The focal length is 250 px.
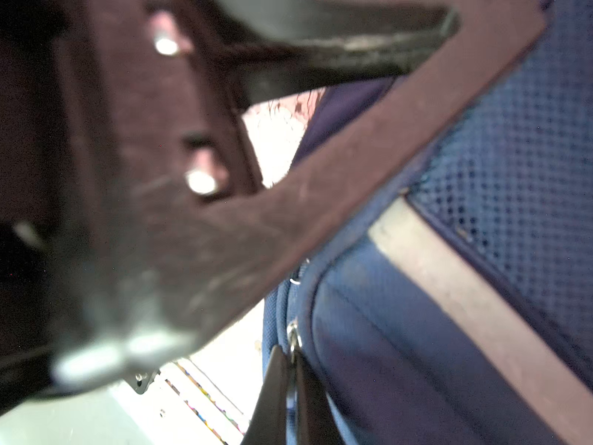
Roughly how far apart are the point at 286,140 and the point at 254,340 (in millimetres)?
169

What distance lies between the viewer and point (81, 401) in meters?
0.344

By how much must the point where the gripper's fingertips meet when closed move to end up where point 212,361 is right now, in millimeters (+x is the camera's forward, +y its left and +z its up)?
(160, 82, -83)

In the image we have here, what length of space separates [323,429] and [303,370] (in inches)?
0.75

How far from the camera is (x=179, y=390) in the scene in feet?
0.915

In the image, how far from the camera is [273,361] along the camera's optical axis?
8.3 cm

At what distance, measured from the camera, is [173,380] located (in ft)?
0.916

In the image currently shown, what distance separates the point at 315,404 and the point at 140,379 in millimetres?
302

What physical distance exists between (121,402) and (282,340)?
0.326m

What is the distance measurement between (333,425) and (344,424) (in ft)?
0.165

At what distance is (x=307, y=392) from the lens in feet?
0.233

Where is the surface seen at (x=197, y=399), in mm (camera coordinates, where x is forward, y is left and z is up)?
(271, 107, -178)

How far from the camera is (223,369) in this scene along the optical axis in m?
0.251

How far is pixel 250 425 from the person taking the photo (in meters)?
0.062

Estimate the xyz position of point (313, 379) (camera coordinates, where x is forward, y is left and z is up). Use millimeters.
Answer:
(76, -5, -44)

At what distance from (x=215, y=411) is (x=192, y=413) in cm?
3.2

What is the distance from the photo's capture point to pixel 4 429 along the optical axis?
1.456 ft

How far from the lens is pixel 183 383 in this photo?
27.4 cm

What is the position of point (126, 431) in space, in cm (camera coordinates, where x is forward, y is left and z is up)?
(31.8, 21.7, -24.9)
